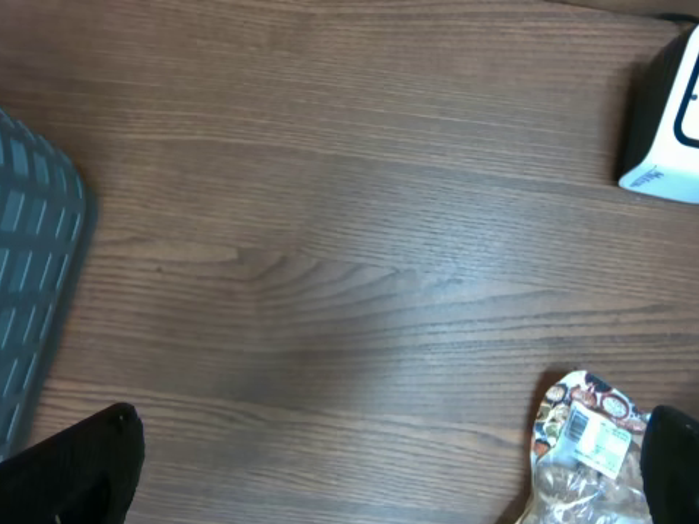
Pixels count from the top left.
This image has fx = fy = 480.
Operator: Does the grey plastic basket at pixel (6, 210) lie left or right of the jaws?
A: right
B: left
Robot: B
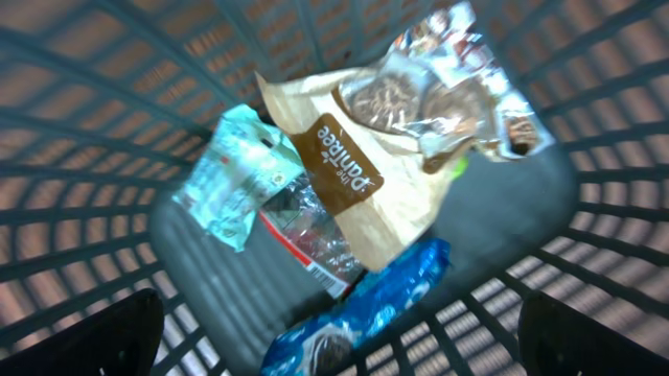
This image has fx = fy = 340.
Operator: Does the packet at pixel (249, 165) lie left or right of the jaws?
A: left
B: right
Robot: A
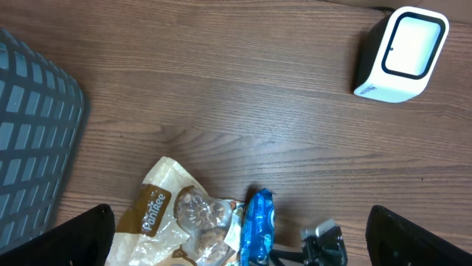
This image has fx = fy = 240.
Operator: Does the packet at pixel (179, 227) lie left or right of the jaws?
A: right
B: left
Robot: B
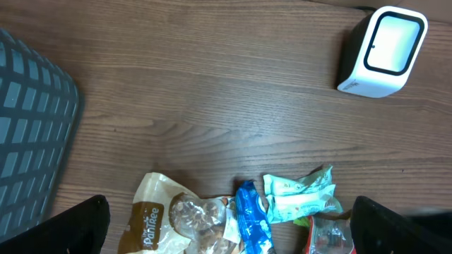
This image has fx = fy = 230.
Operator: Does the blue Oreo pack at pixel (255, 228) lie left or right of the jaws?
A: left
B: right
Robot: B
